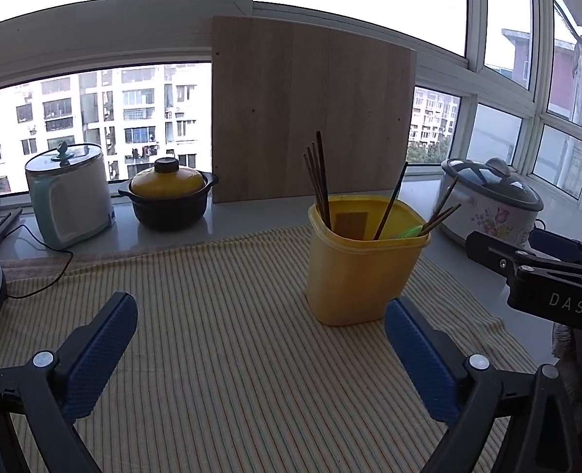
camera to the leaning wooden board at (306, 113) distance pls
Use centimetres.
Approximately 64.2 centimetres.
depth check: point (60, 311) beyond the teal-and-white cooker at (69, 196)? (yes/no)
No.
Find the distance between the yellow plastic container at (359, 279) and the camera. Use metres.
Maybe 0.336 metres.
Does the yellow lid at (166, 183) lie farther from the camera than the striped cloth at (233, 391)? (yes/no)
Yes.
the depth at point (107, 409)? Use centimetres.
I'd estimate 23.2 centimetres.
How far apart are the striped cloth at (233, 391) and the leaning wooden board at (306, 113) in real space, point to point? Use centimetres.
Approximately 57.6 centimetres.
